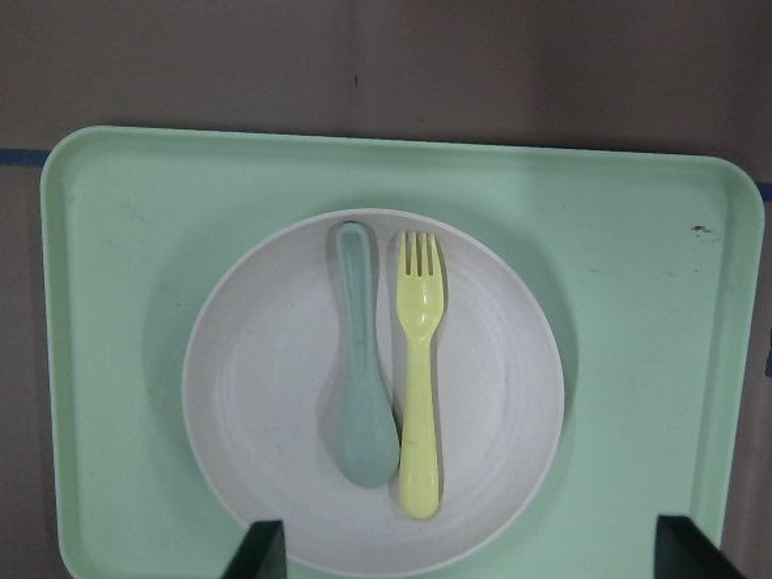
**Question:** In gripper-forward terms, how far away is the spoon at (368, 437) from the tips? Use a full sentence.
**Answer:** Counting only the direction the gripper points, the spoon is ahead of the jaw tips by 18.0 centimetres.

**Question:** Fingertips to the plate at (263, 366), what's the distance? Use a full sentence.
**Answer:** The plate lies roughly 20.6 centimetres from the fingertips.

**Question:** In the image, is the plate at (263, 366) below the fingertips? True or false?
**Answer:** False.

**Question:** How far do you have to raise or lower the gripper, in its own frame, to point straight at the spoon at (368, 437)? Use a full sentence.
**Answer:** The gripper's vertical error to the spoon at (368, 437), expressed in its own frame, is 3.2 centimetres down.

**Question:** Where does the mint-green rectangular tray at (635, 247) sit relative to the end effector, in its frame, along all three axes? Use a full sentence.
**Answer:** For the tool tip to get to the mint-green rectangular tray, move it 10.5 centimetres to the right, 7.4 centimetres up and 18.3 centimetres forward.

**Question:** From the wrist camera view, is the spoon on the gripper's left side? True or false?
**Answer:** True.

